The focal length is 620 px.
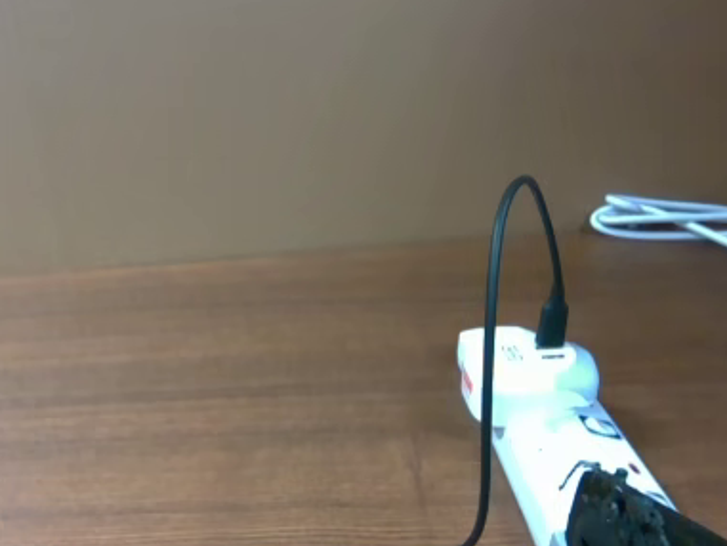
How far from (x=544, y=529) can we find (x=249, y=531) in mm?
144

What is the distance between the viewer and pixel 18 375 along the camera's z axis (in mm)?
440

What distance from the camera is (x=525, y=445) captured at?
341mm

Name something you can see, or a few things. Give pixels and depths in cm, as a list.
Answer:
- socket [546,426]: 35.1 cm

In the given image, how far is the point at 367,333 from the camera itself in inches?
19.39

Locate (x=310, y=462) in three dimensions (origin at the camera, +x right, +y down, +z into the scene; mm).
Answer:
(-32, 111, 362)

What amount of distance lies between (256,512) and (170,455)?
73 millimetres

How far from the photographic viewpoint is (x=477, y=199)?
639 mm

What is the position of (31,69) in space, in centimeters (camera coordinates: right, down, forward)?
(-29.7, -18.3, 51.6)

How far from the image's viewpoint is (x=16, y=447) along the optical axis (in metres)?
0.368

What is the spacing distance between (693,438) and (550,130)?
328 mm

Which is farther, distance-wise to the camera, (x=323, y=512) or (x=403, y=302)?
(x=403, y=302)

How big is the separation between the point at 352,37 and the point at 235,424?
353 millimetres

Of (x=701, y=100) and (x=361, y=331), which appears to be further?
(x=701, y=100)

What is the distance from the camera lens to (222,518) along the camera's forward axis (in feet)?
1.059

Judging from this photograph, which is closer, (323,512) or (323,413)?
(323,512)

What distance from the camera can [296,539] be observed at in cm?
31.2

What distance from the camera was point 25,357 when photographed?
0.459 m
